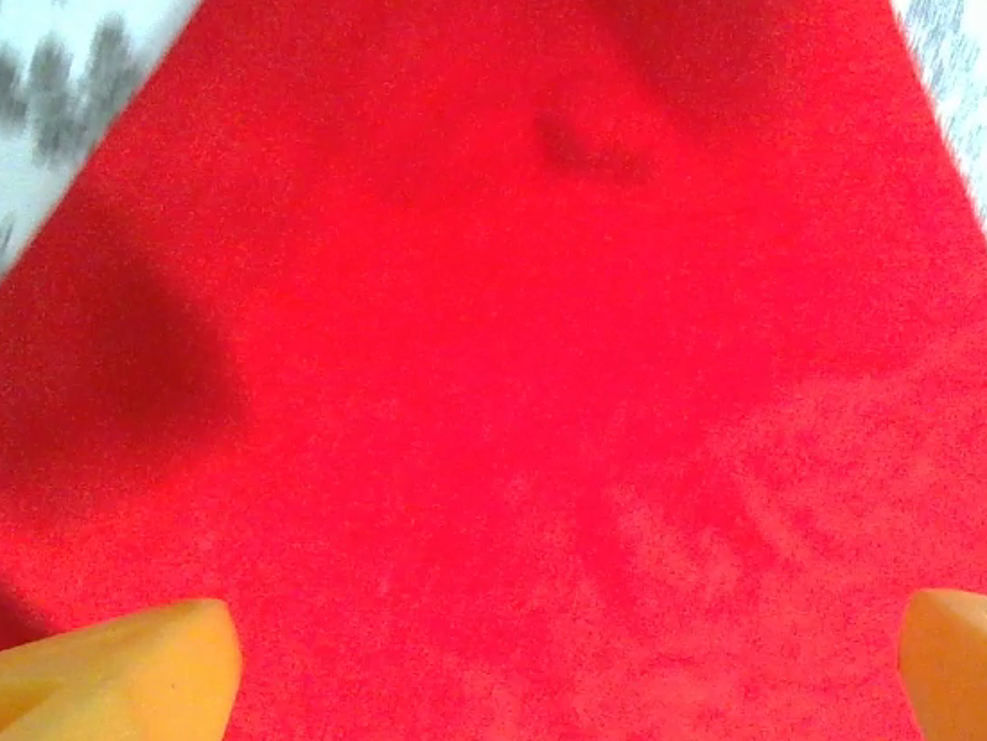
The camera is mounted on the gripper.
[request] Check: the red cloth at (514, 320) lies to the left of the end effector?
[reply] Yes
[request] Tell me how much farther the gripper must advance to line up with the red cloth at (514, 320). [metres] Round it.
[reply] 0.06
